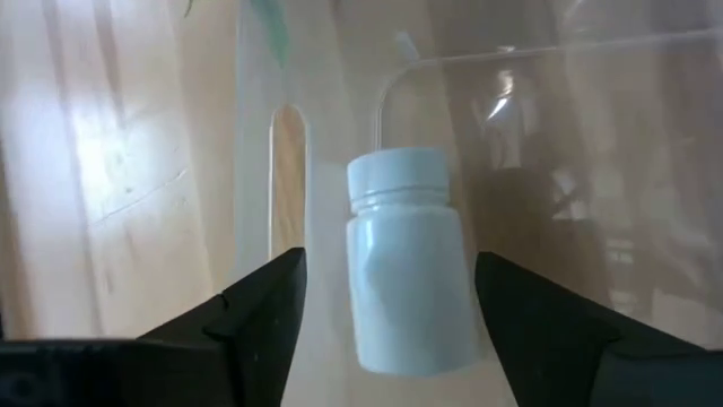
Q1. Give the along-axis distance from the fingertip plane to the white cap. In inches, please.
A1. 0.8 inches

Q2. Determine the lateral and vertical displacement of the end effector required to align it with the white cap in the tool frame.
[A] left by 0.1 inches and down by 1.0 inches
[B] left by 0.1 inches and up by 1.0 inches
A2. [B] left by 0.1 inches and up by 1.0 inches

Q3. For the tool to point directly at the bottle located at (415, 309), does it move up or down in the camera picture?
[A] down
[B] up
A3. [A] down

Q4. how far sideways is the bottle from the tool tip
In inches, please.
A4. Right by 0.2 inches

